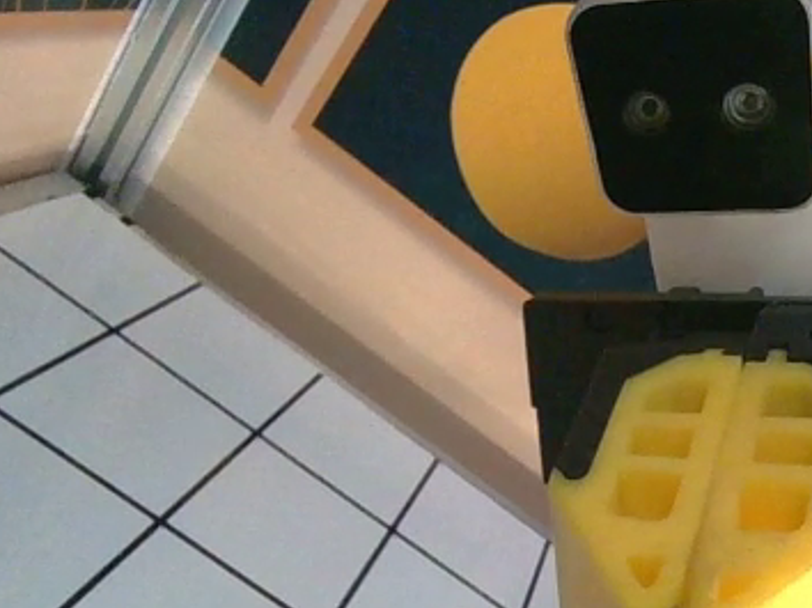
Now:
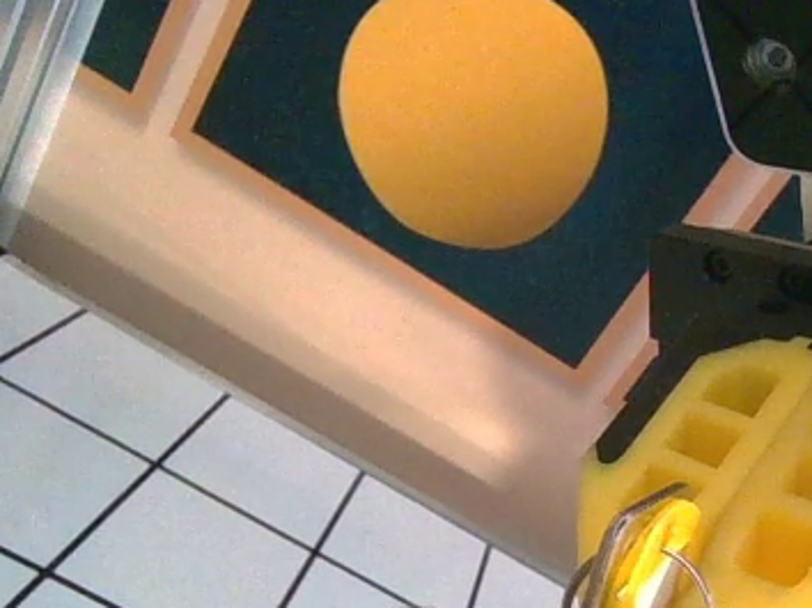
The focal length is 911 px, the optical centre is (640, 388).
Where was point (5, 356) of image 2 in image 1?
[131, 320]
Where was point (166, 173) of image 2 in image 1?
[284, 162]
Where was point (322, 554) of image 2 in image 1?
[398, 532]
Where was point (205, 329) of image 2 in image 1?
[301, 310]
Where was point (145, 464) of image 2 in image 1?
[247, 432]
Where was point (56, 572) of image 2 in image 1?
[168, 522]
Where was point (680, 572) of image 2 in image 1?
moved
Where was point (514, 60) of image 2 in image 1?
hidden
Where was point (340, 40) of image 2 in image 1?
[459, 54]
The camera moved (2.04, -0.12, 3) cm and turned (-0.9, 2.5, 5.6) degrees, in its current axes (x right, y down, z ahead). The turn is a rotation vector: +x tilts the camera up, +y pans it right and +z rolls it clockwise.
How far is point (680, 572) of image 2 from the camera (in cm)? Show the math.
Same point in image 1: it moved, so can't triangulate
Depth by eye ≈ 11.6 cm
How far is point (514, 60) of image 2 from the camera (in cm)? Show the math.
Same point in image 1: hidden, so can't triangulate
Depth by eye ≈ 58.4 cm
